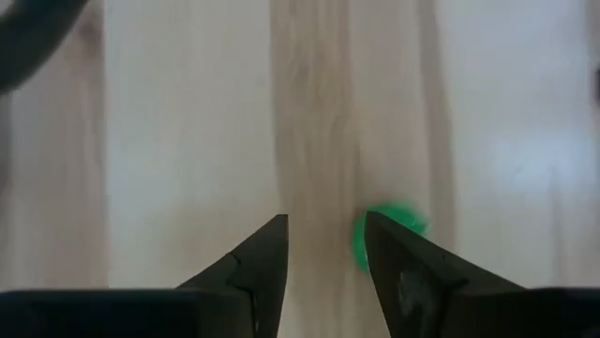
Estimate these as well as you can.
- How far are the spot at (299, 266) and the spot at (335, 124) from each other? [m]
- About 0.082 m.
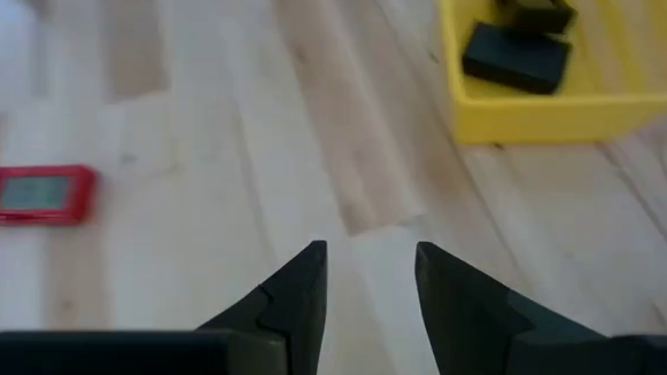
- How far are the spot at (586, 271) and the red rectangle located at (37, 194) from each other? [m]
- About 0.316 m.
